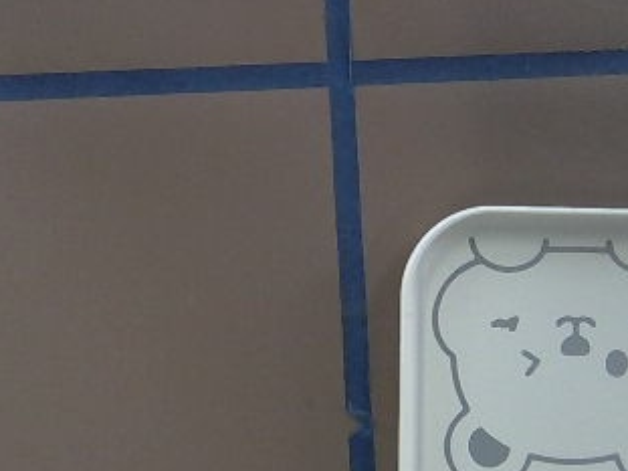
I want to know how far the surface at (534, 259) is from the camera. Roughly is fine.
Answer: 377 millimetres.
how far away is the surface at (505, 168) from the surface at (386, 318)
Roughly is fine.
Answer: 76 millimetres.
Along the viewing direction, how far away is the surface at (73, 17)? Roughly is fine.
Answer: 361 millimetres.
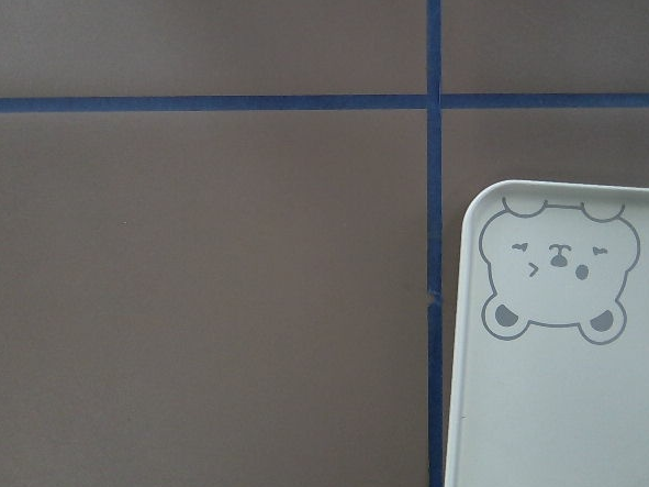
I want to know how far the surface at (1, 145) is from the camera. Roughly is fine.
Answer: 351 millimetres.
how far away is the surface at (1, 145) from the surface at (415, 468)
Roughly is fine.
Answer: 365 millimetres.
Along the viewing direction, how far away is the surface at (399, 461)? Roughly is fine.
Answer: 362 millimetres.
